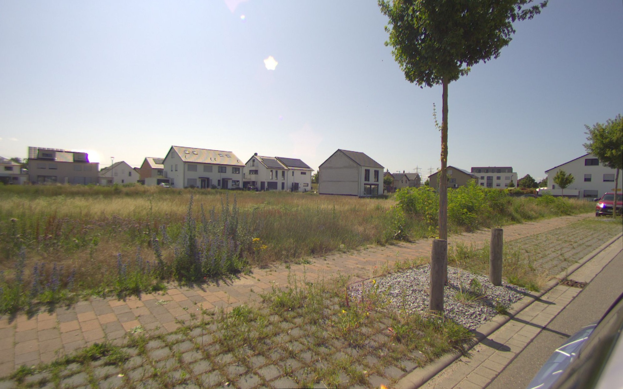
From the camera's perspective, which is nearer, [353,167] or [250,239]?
[250,239]

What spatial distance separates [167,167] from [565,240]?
74686 mm

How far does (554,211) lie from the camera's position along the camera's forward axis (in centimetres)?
2002

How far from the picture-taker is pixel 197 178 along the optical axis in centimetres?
6787

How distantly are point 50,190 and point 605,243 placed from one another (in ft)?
174

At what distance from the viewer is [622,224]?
15.1 m

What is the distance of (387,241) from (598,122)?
18431 mm

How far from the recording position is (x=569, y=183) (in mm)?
51384

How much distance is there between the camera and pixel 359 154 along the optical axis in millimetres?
70211

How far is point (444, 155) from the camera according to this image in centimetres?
471

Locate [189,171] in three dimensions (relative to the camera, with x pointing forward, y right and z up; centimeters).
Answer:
(6667, -2448, 386)

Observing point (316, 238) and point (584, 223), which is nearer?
point (316, 238)

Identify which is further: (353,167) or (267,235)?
(353,167)

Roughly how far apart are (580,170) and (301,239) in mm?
73992

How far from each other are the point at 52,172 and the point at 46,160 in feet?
9.82

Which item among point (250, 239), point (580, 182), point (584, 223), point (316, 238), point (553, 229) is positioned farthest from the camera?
point (580, 182)

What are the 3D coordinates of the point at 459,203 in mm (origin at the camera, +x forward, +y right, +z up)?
(12383, 5856, -473)

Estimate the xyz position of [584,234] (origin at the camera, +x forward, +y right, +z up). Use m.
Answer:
(11.24, 9.68, -1.47)

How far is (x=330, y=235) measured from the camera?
7412 mm

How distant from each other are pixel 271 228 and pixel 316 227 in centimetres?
121

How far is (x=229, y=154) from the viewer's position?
77.1 m

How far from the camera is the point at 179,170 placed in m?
67.0

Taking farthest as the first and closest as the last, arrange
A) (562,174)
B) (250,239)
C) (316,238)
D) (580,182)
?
(580,182), (562,174), (316,238), (250,239)
